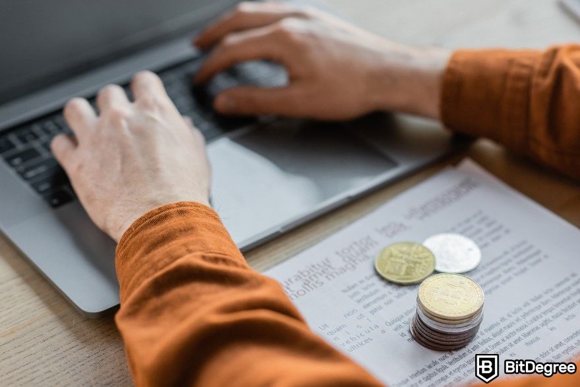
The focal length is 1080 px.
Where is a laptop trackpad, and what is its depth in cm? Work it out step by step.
Pixel: (286, 174)
Edge pixels: (212, 195), (376, 150)
Span in pixels = sqrt((376 - 212)^2 + (195 - 150)^2) = 170 px
True span ≈ 10.0 cm
Depth = focal length * true span / span in pixels = 1080 * 10.0 / 170 = 63.5 cm
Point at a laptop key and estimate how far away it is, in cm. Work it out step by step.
Pixel: (37, 169)
Edge pixels: (20, 174), (57, 163)
Span in pixels = sqrt((57 - 20)^2 + (174 - 163)^2) = 39 px
True span ≈ 2.3 cm
Depth = focal length * true span / span in pixels = 1080 * 2.3 / 39 = 63.7 cm
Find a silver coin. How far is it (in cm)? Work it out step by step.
Pixel: (447, 326)
Edge pixels: (421, 321), (477, 326)
Span in pixels = sqrt((477 - 421)^2 + (326 - 321)^2) = 56 px
True span ≈ 2.7 cm
Depth = focal length * true span / span in pixels = 1080 * 2.7 / 56 = 52.1 cm
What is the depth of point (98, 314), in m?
0.553
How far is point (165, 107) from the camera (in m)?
0.641
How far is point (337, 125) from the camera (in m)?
0.679
